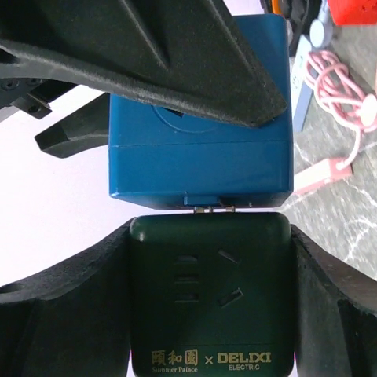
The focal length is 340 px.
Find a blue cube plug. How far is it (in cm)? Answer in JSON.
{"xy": [198, 149], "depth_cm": 10.7}
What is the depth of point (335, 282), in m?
0.084
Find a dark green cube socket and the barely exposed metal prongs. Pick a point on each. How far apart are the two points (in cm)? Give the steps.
Dark green cube socket: at (210, 275), depth ≈ 11.0 cm
Barely exposed metal prongs: at (213, 210), depth ≈ 12.0 cm
Offset in the image plane ≈ 2.1 cm
Depth offset = 12.0 − 11.0 = 1.0 cm
Straight-line distance = √(offset in the image plane² + depth offset²) = √(2.1² + 1.0²) = 2.3 cm
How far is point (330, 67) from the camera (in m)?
0.469
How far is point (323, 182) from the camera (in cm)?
55.2
